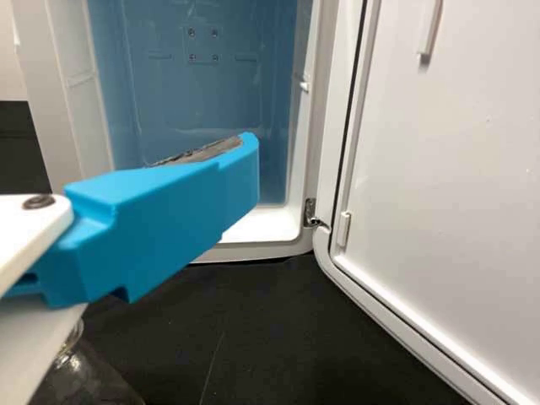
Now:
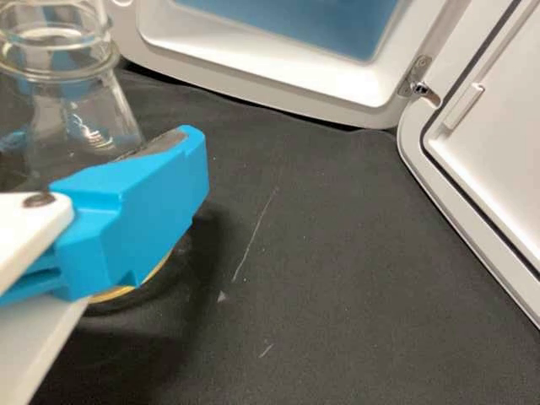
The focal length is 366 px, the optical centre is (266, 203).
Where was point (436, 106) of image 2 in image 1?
[329, 231]
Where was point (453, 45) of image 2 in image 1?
[322, 189]
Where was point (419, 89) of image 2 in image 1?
[314, 221]
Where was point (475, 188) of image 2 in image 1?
[373, 285]
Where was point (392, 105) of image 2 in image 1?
[304, 235]
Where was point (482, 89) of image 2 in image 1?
[348, 215]
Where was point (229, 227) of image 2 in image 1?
[188, 376]
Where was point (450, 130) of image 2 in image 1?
[344, 247]
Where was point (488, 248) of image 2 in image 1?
[400, 331]
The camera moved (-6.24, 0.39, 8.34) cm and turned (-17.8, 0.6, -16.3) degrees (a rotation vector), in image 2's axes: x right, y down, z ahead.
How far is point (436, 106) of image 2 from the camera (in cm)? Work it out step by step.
In image 1: (329, 231)
Lens distortion: small
Corrected for the turn = (329, 231) rotated by (17.8, -0.6, 16.3) degrees = (332, 134)
Shift in x = 332 − 436 = -104 px
Pixels from centre = 332 − 266 = 66 px
Depth = (focal length × move right − pixels from centre × move ahead) ÷ shift = (366 × (-6.24) − 66 × 8.34) ÷ (-104) = (-2283.84 − 550.44) ÷ (-104) = -2834.28 ÷ (-104) = 27.3 cm
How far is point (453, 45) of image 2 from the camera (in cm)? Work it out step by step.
In image 1: (322, 189)
Lens distortion: small
Corrected for the turn = (322, 189) rotated by (17.8, -0.6, 16.3) degrees = (340, 89)
Shift in x = 340 − 453 = -113 px
Pixels from centre = 340 − 266 = 74 px
Depth = (focal length × move right − pixels from centre × move ahead) ÷ shift = (366 × (-6.24) − 74 × 8.34) ÷ (-113) = (-2283.84 − 617.16) ÷ (-113) = -2901 ÷ (-113) = 25.7 cm
